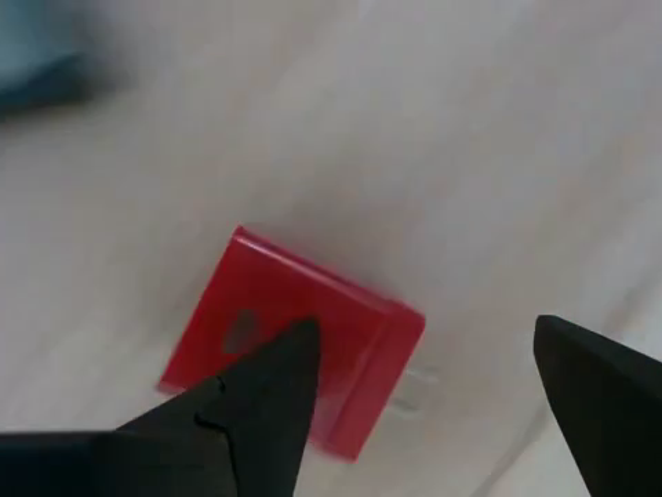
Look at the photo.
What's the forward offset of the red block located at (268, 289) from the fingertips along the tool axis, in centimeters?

Around 1.0cm forward.

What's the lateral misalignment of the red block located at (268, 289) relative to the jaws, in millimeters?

I'd say 40mm to the left.

